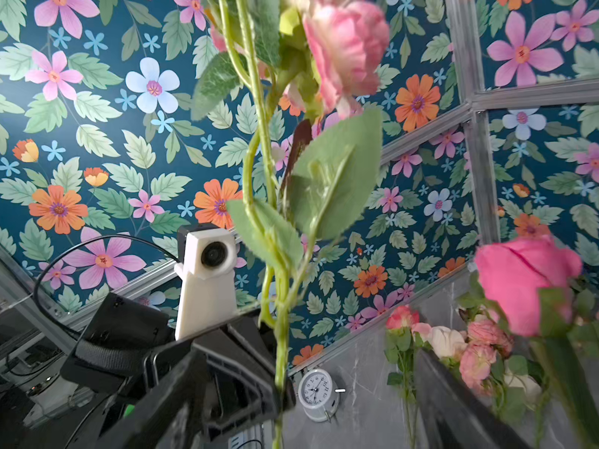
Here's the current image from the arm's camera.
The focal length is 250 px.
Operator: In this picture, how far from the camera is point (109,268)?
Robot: Somewhere near 52.9cm.
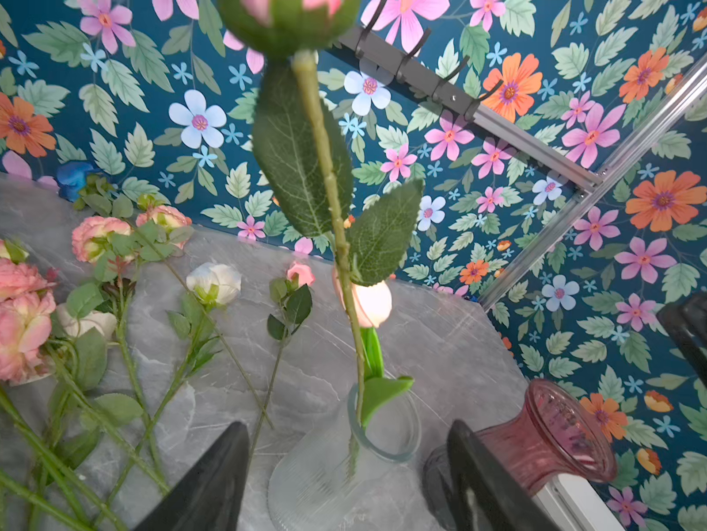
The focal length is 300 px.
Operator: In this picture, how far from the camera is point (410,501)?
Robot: Somewhere near 39.9cm.
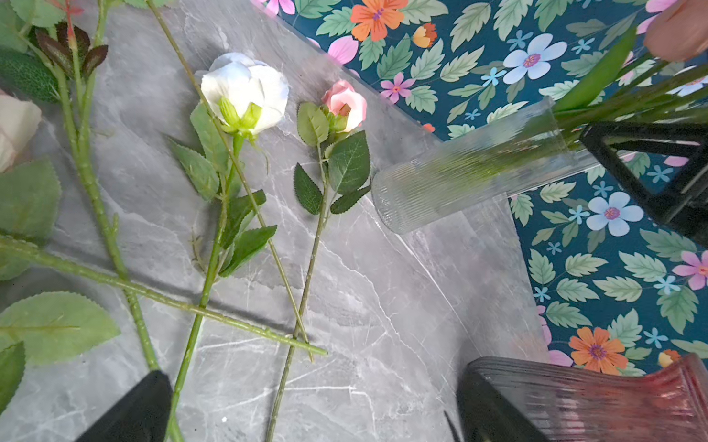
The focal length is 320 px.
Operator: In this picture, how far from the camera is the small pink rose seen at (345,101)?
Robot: Somewhere near 36.4cm.
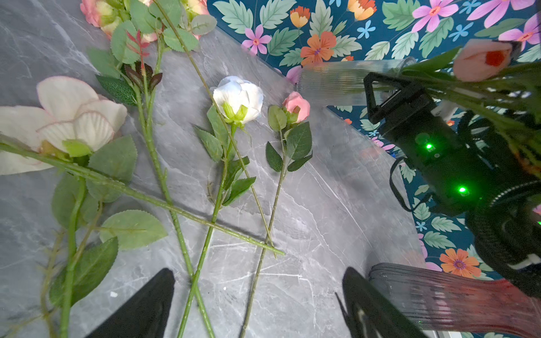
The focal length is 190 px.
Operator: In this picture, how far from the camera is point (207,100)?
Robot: Somewhere near 29.0cm.
